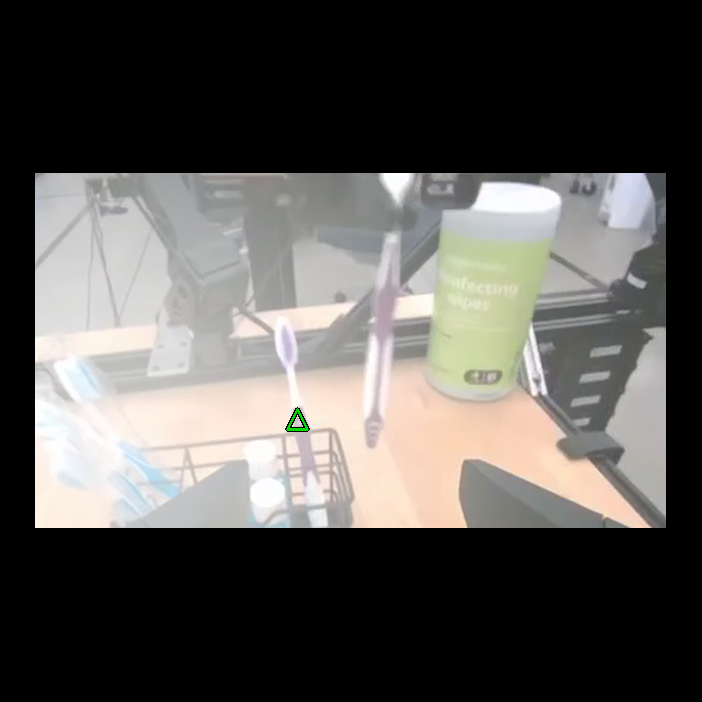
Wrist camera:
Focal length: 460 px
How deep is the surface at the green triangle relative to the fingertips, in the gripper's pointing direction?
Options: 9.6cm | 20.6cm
20.6cm
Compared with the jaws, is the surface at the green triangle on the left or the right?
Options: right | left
left
